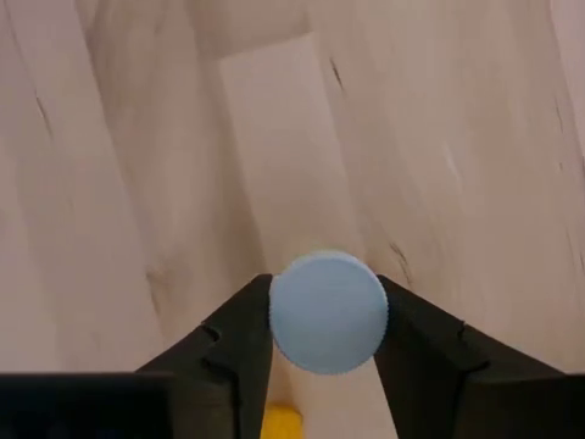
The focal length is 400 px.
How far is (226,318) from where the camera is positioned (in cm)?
7.6

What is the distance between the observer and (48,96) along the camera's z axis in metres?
0.162

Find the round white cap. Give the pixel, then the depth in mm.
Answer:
[280,320], 84 mm

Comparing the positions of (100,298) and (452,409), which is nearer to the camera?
(452,409)

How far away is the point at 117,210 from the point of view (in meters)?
0.163

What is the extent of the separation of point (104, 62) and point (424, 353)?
16.1 cm

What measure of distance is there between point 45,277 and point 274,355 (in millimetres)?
102

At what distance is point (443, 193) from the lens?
0.520 feet

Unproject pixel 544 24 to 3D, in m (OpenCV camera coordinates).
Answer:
(0.098, -0.076, 0.155)

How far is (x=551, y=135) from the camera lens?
15.6 centimetres

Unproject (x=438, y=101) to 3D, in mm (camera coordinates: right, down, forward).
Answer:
(58, -47, 157)

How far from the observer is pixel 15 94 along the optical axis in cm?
16.2

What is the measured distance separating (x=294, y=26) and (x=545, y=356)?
167 mm

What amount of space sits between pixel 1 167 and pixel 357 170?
148mm

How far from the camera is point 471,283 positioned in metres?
0.159

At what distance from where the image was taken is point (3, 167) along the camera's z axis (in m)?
0.164

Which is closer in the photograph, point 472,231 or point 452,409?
point 452,409

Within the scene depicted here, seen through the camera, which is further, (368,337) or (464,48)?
(464,48)
